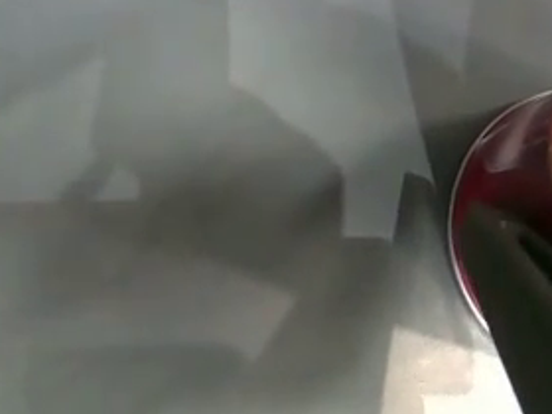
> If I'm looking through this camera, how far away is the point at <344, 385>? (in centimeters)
14.4 cm.
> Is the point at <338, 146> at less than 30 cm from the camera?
Yes.
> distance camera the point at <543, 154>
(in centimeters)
12.7 cm.
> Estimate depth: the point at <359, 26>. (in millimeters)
158 mm.
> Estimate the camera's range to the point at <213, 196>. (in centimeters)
14.5 cm.
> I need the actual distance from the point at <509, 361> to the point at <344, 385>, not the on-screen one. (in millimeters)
39 mm.
